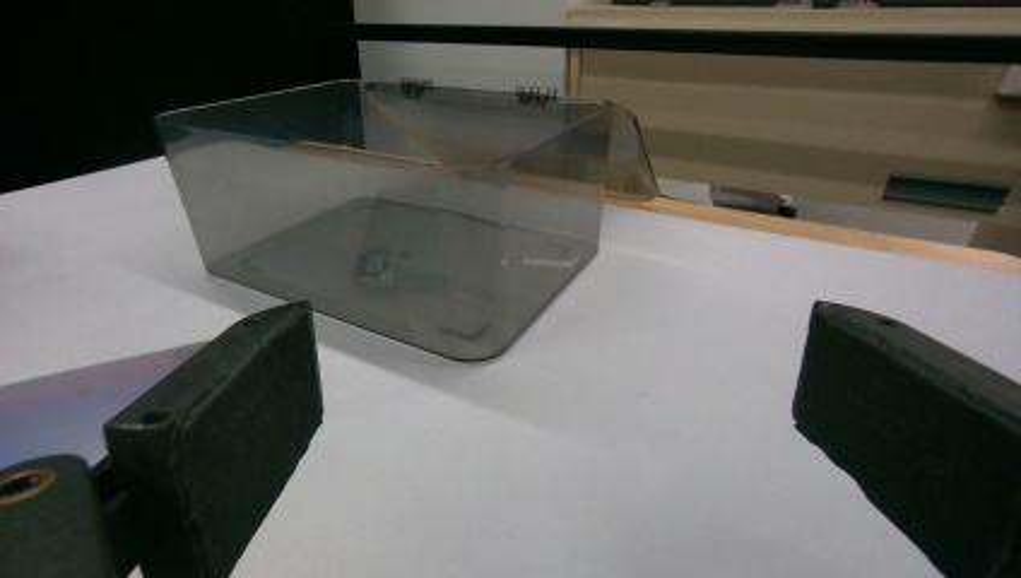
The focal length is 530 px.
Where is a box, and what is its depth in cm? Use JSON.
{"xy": [398, 227], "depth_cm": 23.3}
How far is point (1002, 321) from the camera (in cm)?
28.0
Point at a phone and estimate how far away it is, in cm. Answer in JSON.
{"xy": [83, 403], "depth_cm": 23.1}
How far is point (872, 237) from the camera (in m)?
0.415
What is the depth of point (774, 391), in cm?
23.5
